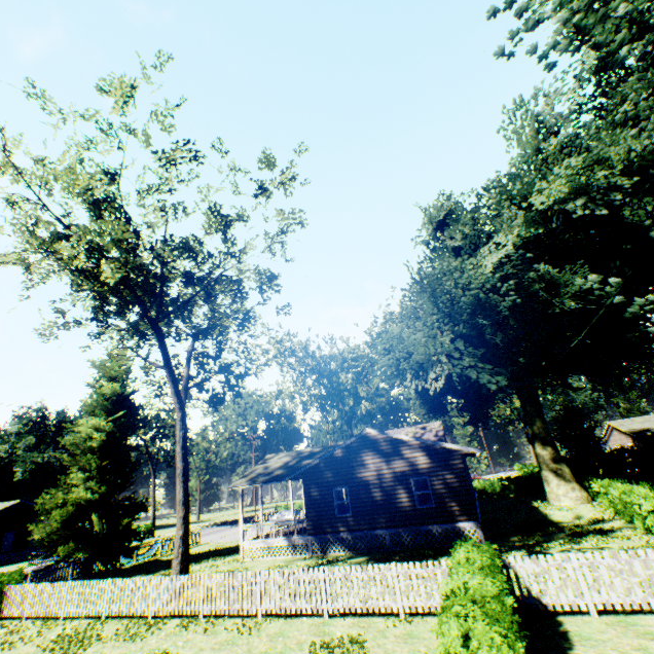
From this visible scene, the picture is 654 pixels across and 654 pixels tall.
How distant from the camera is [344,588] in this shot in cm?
1074

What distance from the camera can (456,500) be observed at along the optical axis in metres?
18.3

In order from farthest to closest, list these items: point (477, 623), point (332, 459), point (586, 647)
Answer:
point (332, 459) → point (586, 647) → point (477, 623)

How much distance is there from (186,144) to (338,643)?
19524 mm

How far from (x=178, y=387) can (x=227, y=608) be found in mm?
10078

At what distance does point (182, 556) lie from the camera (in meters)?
14.8

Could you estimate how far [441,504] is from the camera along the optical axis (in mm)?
18531

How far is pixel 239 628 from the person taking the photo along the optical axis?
10.8 metres

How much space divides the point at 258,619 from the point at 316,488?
10224 millimetres

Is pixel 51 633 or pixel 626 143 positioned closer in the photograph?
pixel 51 633

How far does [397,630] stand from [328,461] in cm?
1274

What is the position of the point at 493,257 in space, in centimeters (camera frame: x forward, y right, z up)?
(1995, 1009, 419)

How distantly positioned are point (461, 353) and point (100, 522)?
1131 inches

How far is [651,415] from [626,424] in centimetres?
424

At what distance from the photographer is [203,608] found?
1224cm

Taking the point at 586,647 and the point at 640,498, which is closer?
the point at 586,647

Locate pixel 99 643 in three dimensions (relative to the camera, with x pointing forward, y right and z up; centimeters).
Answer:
(1122, -776, -1080)

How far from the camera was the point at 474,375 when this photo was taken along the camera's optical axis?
22.5 m

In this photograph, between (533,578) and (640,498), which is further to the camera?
(640,498)

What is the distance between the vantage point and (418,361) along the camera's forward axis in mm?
26507

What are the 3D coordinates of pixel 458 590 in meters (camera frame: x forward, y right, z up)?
(6.61, 2.64, -5.31)

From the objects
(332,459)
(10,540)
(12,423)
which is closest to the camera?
(332,459)

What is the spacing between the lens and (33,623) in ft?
47.3
